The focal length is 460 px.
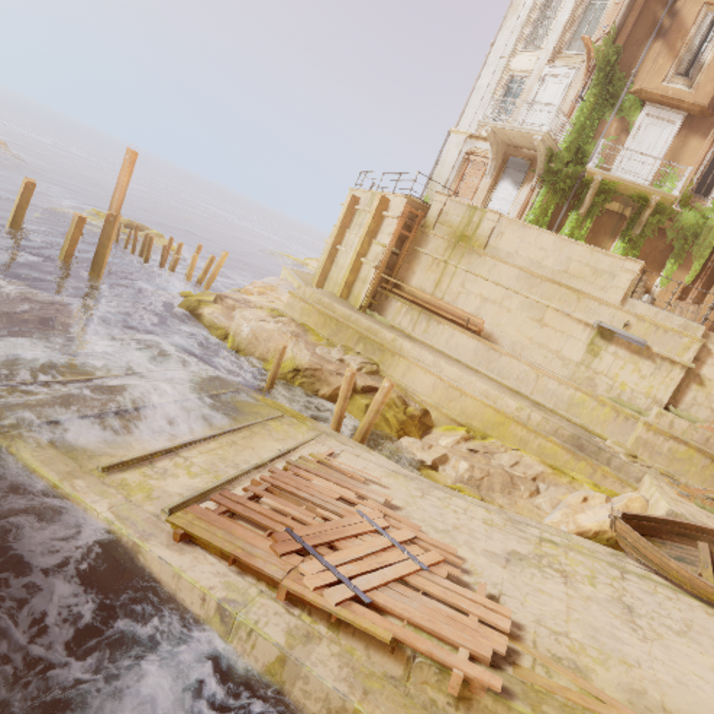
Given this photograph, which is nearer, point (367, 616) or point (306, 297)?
point (367, 616)

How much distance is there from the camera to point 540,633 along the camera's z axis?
7058mm

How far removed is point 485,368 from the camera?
1711cm

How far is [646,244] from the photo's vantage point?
1941 centimetres

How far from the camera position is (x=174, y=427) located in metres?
10.6

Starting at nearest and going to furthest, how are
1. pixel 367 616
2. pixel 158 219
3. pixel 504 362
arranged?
pixel 367 616 < pixel 504 362 < pixel 158 219

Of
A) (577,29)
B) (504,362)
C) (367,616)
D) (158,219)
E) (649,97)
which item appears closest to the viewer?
(367,616)

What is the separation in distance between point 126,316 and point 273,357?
6.46m

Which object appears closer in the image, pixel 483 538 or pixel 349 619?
pixel 349 619

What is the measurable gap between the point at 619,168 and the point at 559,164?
8.17ft

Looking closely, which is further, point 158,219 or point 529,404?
point 158,219

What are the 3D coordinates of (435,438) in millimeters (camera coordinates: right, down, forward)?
(2653, 2716, 15345)

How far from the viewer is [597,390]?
15.2 metres

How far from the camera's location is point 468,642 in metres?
6.16

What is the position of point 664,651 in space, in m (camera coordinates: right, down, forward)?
(4.97, 4.75, 7.23)

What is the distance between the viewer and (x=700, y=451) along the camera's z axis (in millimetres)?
13205

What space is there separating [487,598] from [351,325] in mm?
12218

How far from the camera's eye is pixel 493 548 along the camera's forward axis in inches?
363

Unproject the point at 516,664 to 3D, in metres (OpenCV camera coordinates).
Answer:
(2.21, 4.23, 6.26)

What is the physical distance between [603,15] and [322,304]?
17.7 m

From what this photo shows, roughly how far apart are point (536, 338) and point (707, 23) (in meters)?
14.8

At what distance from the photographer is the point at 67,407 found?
9.84 metres

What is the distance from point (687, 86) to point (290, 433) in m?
21.0
